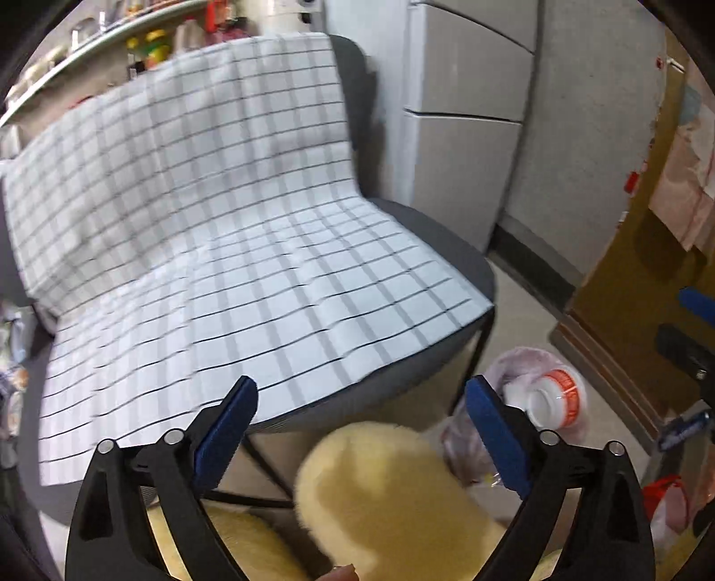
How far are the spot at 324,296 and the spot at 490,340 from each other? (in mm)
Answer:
709mm
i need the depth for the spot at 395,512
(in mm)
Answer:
186mm
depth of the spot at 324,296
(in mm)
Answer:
325mm
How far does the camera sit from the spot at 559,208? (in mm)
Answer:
760mm
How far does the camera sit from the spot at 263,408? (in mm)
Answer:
228mm
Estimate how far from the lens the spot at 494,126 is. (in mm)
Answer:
591mm
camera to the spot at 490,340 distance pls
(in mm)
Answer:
837mm
